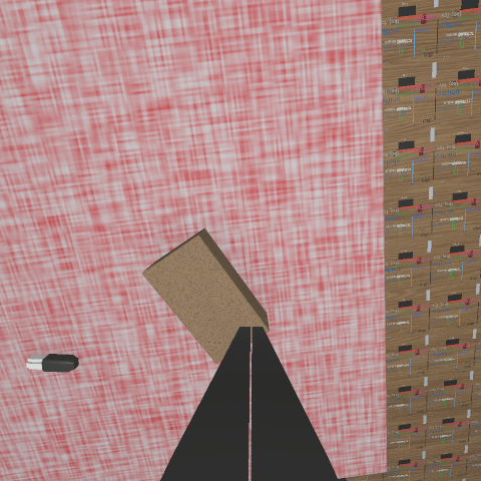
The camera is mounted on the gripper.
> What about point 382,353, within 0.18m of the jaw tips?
no
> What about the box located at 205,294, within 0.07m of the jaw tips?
no
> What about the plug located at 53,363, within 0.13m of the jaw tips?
no
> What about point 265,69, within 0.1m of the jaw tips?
no
